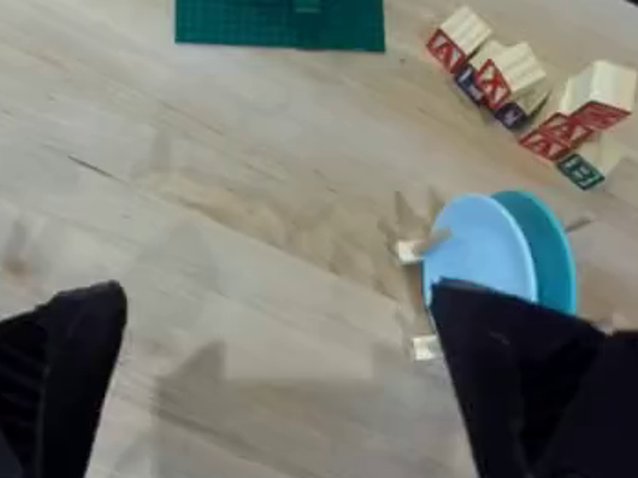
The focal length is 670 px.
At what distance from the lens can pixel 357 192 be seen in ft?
1.622

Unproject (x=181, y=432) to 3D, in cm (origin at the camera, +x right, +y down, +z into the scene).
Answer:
(-9.0, 12.7, 43.3)

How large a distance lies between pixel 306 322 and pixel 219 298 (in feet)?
0.203

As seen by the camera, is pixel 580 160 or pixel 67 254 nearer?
pixel 67 254

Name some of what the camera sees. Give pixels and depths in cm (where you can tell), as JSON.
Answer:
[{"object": "light blue plate", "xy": [480, 256], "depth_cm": 41.7}, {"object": "darker teal plate", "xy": [550, 243], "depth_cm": 39.0}, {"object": "dish rack", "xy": [423, 295]}]

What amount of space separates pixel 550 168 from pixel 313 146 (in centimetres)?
18.5

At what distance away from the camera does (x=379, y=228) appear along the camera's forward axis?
491 mm

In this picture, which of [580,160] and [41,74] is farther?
[580,160]

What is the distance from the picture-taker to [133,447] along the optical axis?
1.394ft

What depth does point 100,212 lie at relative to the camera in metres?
0.455

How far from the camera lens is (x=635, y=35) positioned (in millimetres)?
571

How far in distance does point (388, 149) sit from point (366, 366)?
0.528ft

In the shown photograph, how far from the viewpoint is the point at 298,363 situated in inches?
18.06

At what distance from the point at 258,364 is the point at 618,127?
34.0cm

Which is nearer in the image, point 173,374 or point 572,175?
point 173,374

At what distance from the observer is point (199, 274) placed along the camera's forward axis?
1.506 feet

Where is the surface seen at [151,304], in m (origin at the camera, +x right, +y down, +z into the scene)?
(-0.113, 0.044, 0.448)

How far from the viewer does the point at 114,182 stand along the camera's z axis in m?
0.462
